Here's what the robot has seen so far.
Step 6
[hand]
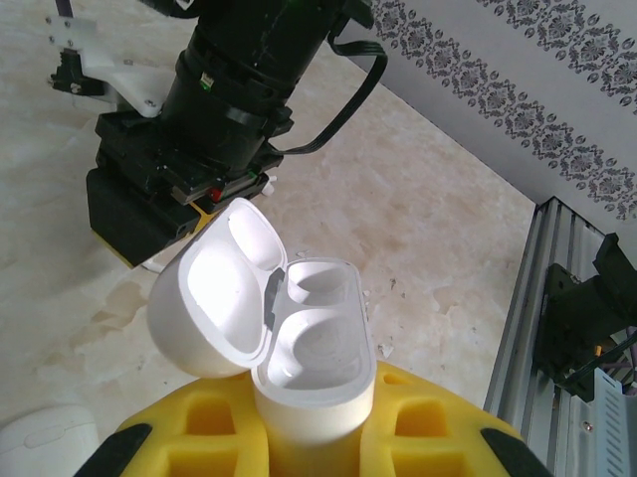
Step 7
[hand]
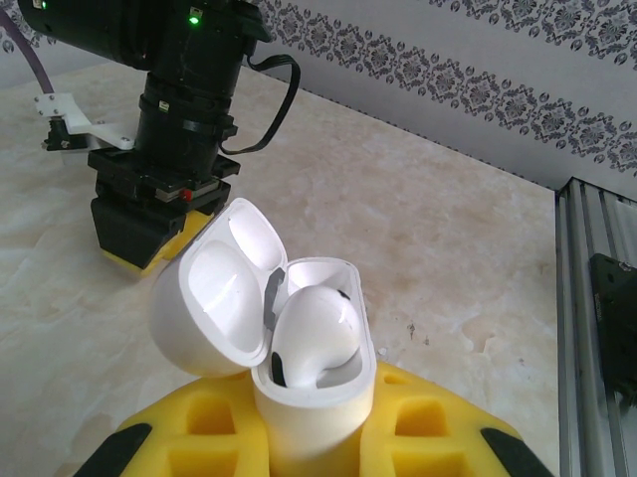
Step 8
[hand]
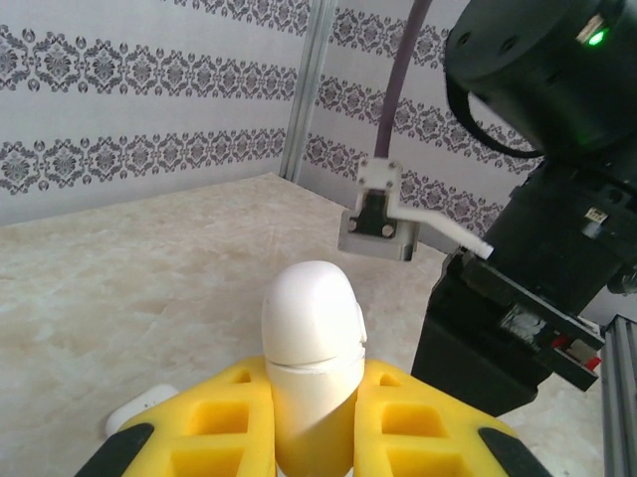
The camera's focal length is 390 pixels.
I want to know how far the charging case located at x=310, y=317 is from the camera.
From where the picture was taken, the charging case located at x=310, y=317 is about 2.9in away.
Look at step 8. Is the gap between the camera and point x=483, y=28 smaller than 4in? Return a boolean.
False
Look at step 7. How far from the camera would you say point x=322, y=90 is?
By my estimate, point x=322, y=90 is 29.4in from the camera.
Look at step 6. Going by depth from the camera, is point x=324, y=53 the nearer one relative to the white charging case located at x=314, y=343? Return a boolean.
False
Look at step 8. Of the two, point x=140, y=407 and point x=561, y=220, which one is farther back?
Of point x=140, y=407 and point x=561, y=220, the camera is farther from point x=140, y=407.
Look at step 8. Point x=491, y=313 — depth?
Point x=491, y=313 has a depth from the camera of 7.2in.
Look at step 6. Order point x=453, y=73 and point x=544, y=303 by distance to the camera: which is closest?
Out of point x=453, y=73 and point x=544, y=303, closest to the camera is point x=544, y=303.
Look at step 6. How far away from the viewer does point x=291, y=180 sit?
The camera sees point x=291, y=180 at a depth of 17.0in.
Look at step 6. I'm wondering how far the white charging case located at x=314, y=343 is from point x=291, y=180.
The vector from point x=291, y=180 to the white charging case located at x=314, y=343 has a length of 14.5in.
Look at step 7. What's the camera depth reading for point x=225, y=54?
The depth of point x=225, y=54 is 9.5in.
